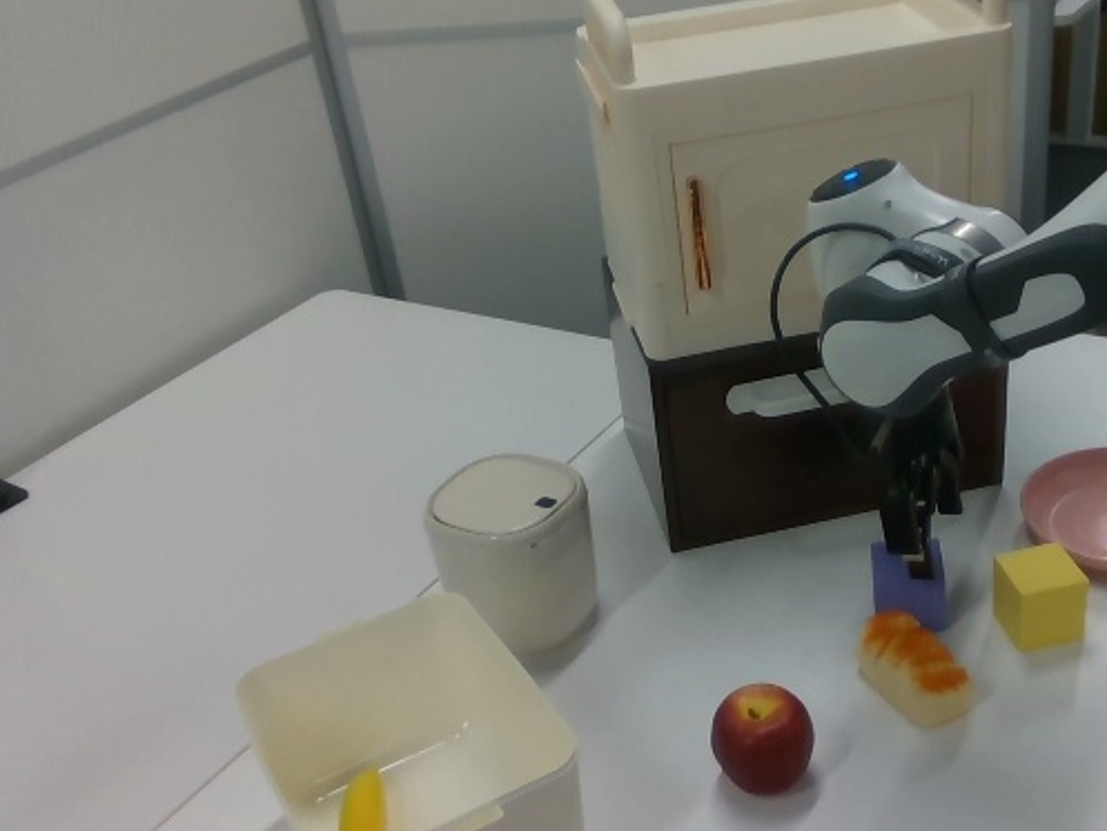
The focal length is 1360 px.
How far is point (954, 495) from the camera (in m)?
1.195
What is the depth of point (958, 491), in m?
1.190
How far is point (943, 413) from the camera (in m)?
1.077
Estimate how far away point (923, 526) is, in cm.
110.8
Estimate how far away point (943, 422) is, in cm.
108.0
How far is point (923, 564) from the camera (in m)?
1.121
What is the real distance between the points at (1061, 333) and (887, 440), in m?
0.293
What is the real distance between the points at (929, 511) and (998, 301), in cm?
32.1
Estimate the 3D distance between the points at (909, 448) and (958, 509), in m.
0.145
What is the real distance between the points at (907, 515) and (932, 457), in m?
0.071
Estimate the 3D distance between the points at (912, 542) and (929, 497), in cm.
4.4
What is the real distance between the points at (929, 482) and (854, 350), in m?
0.242
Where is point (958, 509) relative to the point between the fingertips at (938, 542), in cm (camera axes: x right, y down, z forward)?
2.2, -2.8, 2.6
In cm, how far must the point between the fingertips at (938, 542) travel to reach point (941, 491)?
4.9
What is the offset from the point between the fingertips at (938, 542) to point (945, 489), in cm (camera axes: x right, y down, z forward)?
0.9, -4.6, 1.9
